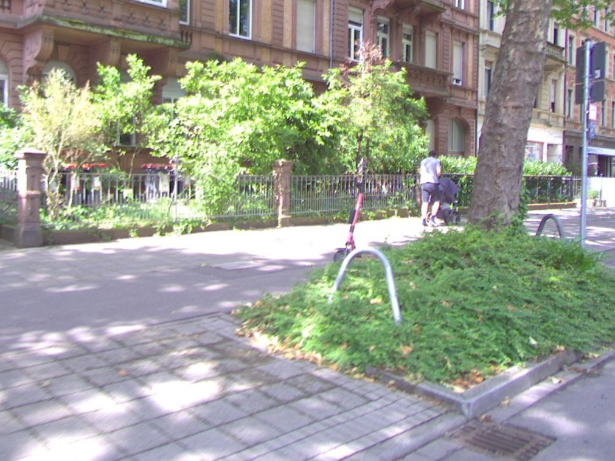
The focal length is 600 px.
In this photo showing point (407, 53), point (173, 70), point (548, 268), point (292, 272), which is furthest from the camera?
point (407, 53)

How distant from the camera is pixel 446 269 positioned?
6298mm

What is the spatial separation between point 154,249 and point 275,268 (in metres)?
2.21

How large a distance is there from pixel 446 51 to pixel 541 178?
8486 millimetres

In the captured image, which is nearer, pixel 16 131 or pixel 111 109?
pixel 16 131

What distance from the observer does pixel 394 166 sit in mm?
18413

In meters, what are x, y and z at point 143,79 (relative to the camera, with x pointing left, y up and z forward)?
(4.03, 3.56, 14.32)

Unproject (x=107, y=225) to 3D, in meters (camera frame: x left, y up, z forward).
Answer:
(3.52, 0.06, 10.28)

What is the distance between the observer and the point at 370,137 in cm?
1751

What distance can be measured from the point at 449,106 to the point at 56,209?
23.7m

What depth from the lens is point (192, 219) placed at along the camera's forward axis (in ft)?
38.4

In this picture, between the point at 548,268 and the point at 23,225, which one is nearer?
the point at 548,268

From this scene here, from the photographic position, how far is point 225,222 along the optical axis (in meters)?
12.4

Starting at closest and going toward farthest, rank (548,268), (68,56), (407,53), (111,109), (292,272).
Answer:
(548,268) → (292,272) → (111,109) → (68,56) → (407,53)

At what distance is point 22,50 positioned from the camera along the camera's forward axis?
14382 mm

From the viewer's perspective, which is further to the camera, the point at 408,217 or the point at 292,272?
the point at 408,217

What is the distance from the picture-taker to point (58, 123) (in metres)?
10.7

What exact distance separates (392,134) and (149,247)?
10.2 meters

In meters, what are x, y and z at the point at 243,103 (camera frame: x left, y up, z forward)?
(1.69, 3.16, 15.44)

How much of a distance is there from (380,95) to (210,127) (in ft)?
17.3

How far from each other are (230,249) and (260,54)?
1273 centimetres

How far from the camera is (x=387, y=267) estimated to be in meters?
6.48

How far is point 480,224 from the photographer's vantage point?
7.82m
